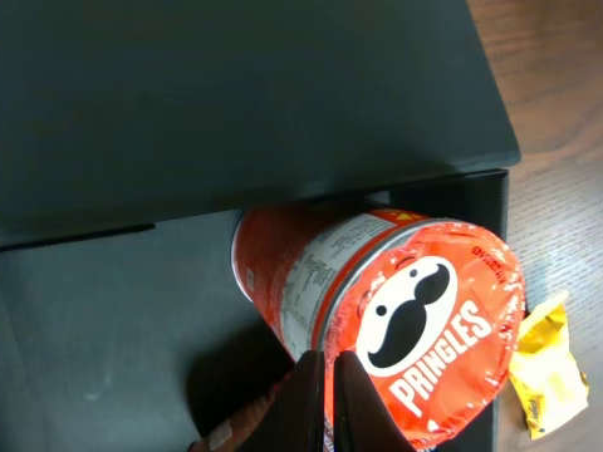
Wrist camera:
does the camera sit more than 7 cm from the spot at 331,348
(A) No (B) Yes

B

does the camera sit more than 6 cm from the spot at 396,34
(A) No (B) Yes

B

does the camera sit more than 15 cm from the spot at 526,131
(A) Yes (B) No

A

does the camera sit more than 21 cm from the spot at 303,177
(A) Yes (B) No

B

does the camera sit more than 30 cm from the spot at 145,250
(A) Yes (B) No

B

